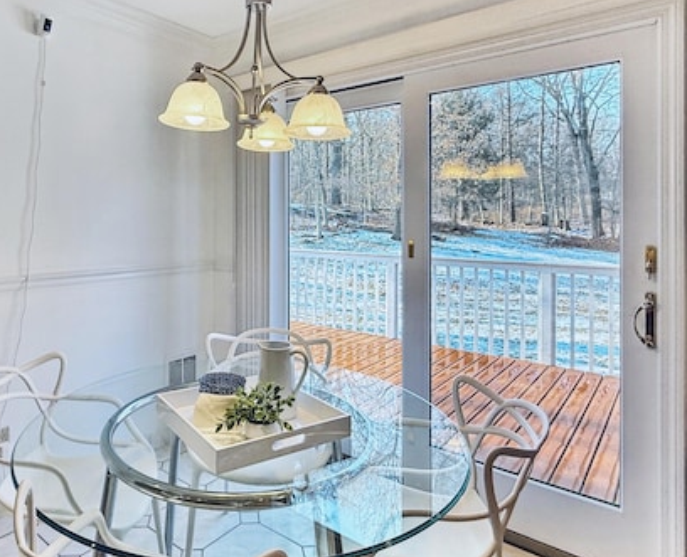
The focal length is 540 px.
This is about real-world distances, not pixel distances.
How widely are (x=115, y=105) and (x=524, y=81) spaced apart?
2.00 metres

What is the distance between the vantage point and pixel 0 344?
7.48 ft

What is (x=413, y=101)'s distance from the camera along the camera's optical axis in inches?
98.6

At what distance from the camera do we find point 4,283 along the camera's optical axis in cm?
227

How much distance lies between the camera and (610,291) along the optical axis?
2164 mm

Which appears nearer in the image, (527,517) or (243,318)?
(527,517)

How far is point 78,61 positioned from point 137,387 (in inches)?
65.0

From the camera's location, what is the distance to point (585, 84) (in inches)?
83.7

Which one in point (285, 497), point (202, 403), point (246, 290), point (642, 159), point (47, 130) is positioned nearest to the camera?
point (285, 497)

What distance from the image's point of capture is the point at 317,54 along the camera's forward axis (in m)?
2.72

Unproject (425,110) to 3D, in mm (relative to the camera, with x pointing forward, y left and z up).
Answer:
(2479, -367, 782)

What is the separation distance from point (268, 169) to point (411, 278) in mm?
1089

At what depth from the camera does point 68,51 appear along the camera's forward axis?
2.43 m

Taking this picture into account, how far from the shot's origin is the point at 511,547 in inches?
92.4

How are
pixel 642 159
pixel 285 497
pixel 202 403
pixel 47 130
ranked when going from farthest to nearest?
pixel 47 130, pixel 642 159, pixel 202 403, pixel 285 497

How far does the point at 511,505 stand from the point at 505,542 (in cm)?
115

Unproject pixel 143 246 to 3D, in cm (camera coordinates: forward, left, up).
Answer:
(290, 112, 18)

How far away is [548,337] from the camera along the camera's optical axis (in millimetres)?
2478

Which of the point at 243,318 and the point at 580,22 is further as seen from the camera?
the point at 243,318

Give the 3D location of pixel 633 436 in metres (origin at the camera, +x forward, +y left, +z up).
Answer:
(2.08, -1.02, -0.55)

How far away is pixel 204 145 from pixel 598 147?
7.02ft

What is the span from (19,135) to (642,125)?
2.54 metres
